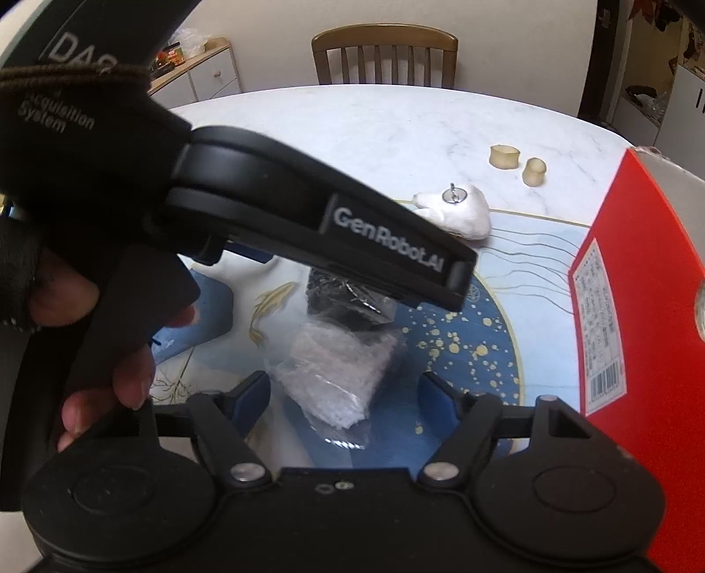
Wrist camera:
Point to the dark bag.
(344, 303)
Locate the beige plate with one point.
I'd need a view that shows the beige plate, and this one doesn't.
